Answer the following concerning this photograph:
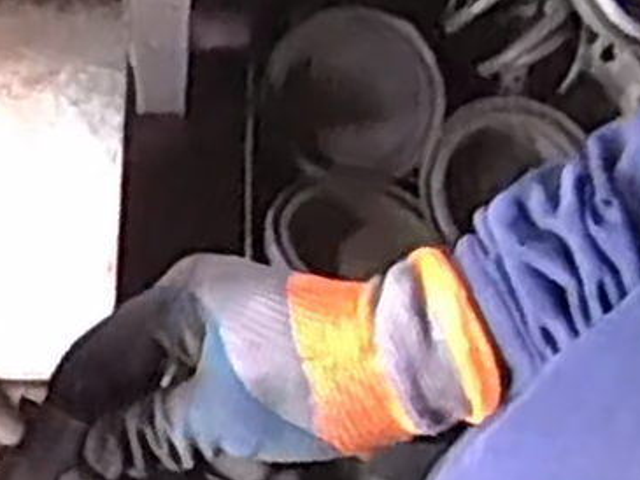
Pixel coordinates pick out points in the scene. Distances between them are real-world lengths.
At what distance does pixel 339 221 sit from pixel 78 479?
3.005 ft

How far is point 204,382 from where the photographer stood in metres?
0.484

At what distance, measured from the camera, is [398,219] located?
1.424 meters

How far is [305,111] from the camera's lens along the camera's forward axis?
149.3 cm

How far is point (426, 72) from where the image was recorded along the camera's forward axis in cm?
152.2

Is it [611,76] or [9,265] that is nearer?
[9,265]

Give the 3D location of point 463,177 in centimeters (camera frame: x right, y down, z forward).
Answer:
(15.1, -6.6, 147.7)

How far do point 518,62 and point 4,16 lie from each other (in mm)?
574

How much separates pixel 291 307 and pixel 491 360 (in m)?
0.072

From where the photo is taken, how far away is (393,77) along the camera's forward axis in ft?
4.972

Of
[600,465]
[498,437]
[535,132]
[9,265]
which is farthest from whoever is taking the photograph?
[535,132]

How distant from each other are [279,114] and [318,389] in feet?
3.377

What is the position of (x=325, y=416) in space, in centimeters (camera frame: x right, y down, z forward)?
(0.2, 6.0, 47.8)

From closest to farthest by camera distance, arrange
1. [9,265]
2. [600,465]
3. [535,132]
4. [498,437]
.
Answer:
[600,465] < [498,437] < [9,265] < [535,132]

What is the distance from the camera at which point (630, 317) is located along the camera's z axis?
459mm

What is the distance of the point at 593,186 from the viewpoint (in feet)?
1.576

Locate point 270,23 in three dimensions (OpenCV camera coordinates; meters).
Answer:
(-0.057, -0.252, 1.607)

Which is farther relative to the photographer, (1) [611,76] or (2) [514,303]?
(1) [611,76]

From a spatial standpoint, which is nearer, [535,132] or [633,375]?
[633,375]

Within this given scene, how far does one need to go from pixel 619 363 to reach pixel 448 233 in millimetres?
1022

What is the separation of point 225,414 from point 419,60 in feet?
3.570

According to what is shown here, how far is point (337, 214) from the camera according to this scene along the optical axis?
1.397 meters

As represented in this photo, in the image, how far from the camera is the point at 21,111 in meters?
1.432
